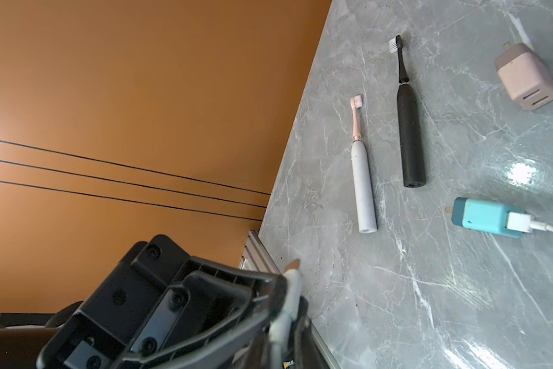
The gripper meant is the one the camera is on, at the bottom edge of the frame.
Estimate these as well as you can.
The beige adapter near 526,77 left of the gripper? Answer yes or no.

No

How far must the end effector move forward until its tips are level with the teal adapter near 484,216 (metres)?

0.175 metres

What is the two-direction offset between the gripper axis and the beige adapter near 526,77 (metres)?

Right: 0.214 metres, up: 0.043 metres

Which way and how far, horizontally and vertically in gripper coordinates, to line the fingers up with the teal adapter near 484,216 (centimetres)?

Right: 18.8 centimetres, down: 6.8 centimetres

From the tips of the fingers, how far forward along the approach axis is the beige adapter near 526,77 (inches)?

8.4 inches

